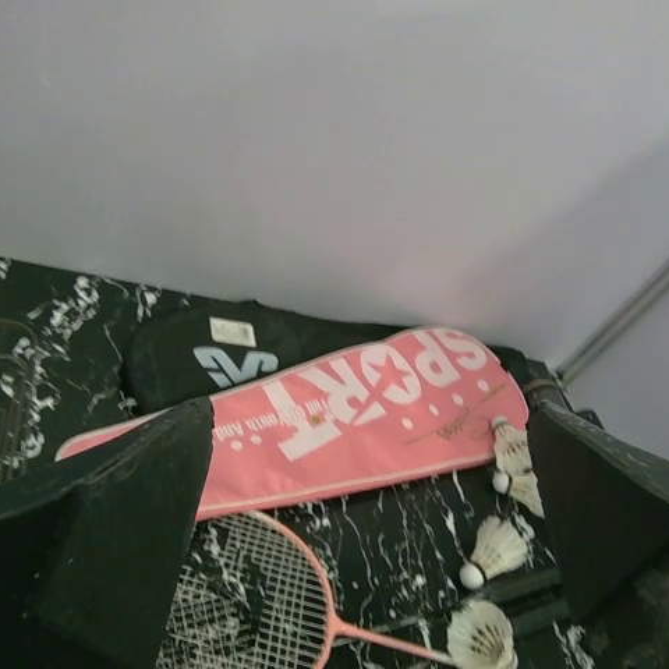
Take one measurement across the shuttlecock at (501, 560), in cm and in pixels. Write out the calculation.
Physical span ≈ 5.5 cm
Endpoints: (474, 549), (518, 567)
Apparent span = √((518 - 474)² + (567 - 549)²) = 48 px
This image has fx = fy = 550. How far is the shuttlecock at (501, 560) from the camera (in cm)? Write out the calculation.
Depth = focal length · physical span / apparent span = 550 · 5.5 / 48 = 63.0 cm
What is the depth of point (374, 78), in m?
0.590
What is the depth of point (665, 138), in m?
0.746
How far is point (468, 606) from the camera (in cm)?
56.4
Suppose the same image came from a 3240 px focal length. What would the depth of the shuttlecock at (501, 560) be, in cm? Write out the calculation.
Depth = focal length · physical span / apparent span = 3240 · 5.5 / 48 = 371.2 cm
